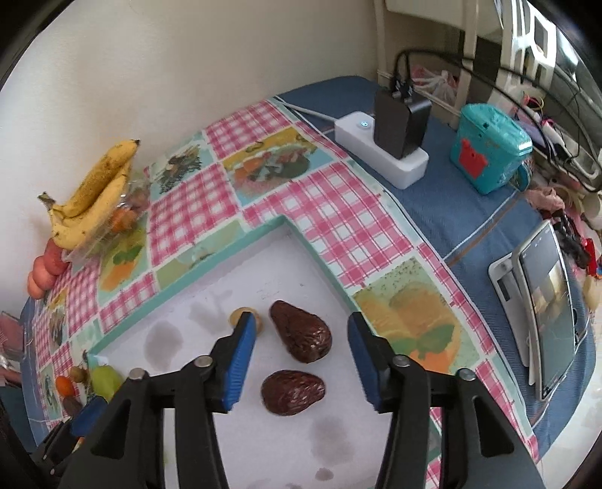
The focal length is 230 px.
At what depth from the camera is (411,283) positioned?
18.0 cm

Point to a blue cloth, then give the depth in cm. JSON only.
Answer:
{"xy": [462, 210], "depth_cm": 19.6}

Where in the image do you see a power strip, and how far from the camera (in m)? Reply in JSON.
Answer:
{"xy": [380, 154], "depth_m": 0.214}

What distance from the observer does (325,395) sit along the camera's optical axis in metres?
0.153

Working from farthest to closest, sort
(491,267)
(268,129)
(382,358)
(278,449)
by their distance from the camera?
1. (268,129)
2. (491,267)
3. (278,449)
4. (382,358)

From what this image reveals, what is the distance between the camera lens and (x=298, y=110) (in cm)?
31.2

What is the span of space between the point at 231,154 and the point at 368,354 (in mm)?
309

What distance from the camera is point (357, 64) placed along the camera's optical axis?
0.350 metres

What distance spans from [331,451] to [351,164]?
27.4 cm

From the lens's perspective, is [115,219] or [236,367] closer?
[236,367]

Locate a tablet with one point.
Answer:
(545, 312)

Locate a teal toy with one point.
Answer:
(489,150)

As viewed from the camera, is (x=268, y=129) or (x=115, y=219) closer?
(x=115, y=219)

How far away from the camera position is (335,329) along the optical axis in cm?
17.4

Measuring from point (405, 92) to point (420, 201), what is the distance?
11.0cm

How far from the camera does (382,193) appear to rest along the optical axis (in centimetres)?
21.2

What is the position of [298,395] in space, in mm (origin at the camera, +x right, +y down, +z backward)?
(-1, 91, -134)

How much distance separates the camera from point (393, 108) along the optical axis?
0.160 meters

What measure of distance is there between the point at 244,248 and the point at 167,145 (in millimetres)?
311

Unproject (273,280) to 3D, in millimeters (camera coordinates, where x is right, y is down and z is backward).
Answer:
(-23, 19, -199)

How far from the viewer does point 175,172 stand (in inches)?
12.14
